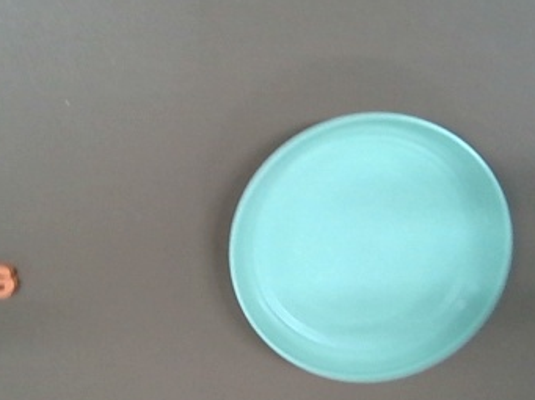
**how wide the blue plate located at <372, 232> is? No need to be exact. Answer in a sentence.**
I'd estimate 198 millimetres.

